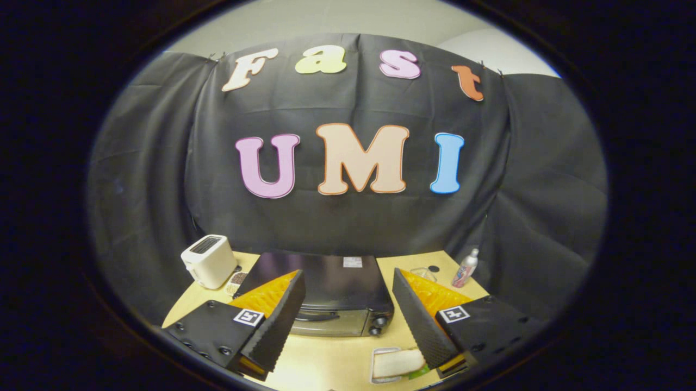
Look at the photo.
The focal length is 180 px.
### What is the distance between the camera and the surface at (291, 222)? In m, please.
Around 0.739 meters.

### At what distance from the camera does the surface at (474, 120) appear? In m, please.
Around 0.631 meters.

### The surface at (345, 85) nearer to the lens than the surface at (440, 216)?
Yes.

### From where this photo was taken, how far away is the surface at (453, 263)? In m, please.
Around 0.688 meters.

